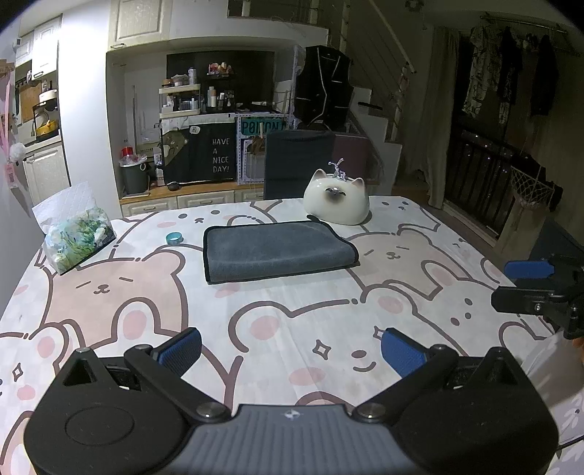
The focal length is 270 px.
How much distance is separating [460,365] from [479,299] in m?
0.541

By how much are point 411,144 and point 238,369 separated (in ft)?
10.496

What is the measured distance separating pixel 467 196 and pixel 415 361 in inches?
127.61

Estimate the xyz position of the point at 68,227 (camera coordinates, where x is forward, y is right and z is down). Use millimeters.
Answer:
(453, -495, -88)

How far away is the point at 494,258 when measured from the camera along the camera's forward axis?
6.926 ft

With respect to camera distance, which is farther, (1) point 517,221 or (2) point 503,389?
(1) point 517,221

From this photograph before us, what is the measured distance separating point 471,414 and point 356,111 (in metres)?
2.475

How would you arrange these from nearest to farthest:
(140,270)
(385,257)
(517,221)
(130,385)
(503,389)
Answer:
(503,389) → (130,385) → (140,270) → (385,257) → (517,221)

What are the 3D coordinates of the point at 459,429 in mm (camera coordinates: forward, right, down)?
(45, 38, 37)

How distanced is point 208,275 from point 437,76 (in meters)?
3.314

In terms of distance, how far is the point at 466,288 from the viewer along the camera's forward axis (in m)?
0.519

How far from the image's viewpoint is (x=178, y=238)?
1.886 ft

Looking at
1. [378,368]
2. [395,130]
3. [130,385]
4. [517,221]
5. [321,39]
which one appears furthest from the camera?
[395,130]

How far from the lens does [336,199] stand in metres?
0.662

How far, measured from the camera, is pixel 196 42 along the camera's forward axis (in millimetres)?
1474

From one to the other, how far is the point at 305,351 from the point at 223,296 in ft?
0.566

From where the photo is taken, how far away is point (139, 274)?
1.573 ft

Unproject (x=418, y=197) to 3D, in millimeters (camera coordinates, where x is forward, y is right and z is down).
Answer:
(2862, 1491, -806)

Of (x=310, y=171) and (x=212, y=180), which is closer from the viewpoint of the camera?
(x=310, y=171)

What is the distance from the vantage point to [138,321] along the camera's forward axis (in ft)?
1.280

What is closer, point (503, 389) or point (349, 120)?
point (503, 389)

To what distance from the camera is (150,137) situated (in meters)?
2.080

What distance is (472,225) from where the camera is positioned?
8.129ft
